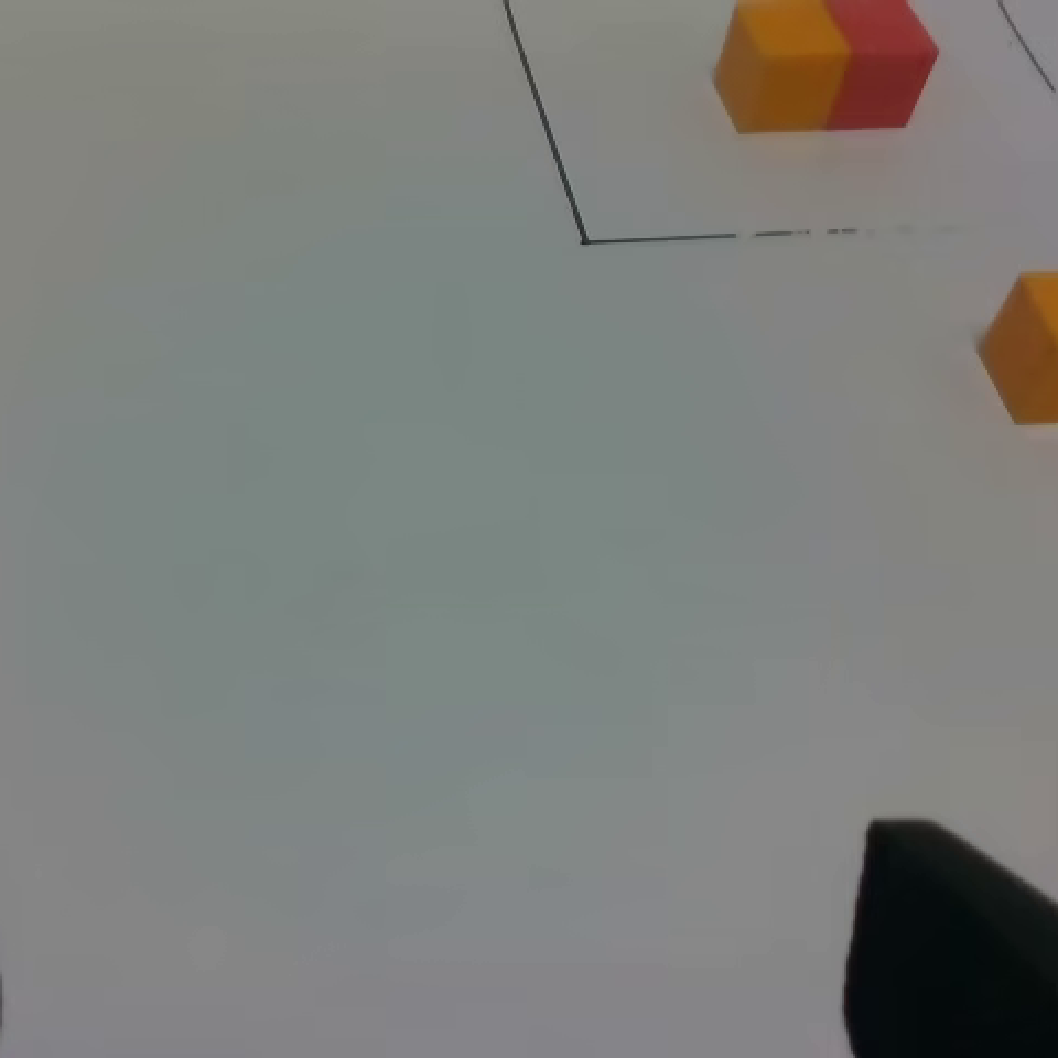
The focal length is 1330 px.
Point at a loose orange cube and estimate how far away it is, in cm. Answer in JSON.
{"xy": [1043, 349], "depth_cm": 45.8}
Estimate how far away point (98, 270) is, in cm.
48.8
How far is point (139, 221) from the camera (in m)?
0.507
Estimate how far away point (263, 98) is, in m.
0.562
